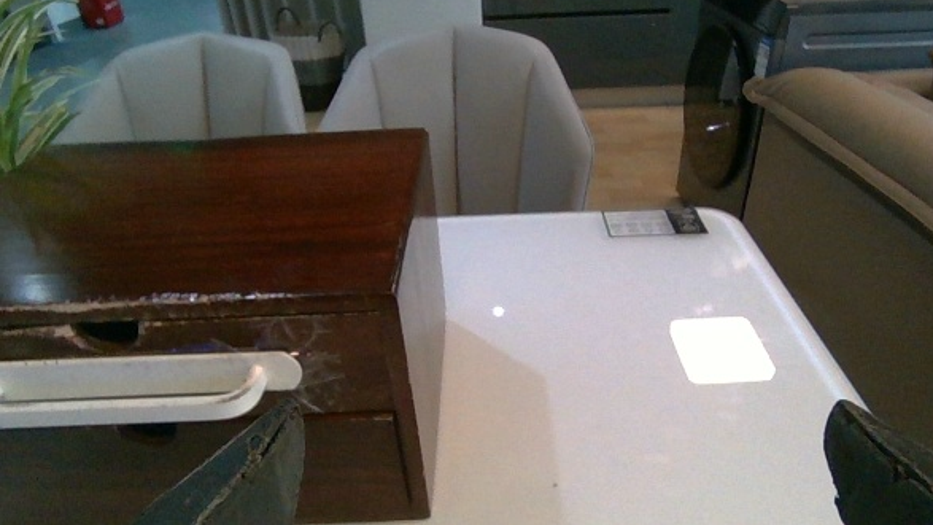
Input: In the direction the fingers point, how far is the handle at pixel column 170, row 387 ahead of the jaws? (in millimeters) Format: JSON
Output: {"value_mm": 215}
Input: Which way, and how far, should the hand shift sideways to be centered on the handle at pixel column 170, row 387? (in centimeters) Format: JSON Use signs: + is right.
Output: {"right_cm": -21.0}
